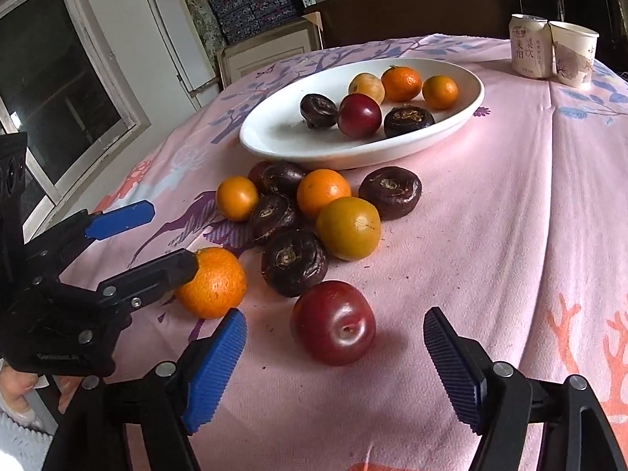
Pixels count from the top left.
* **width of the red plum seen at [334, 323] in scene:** 3.5 cm.
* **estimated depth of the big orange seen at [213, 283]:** 15.0 cm.
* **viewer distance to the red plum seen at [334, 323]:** 11.4 cm.
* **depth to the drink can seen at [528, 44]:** 25.1 cm.
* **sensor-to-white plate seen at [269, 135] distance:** 29.8 cm.
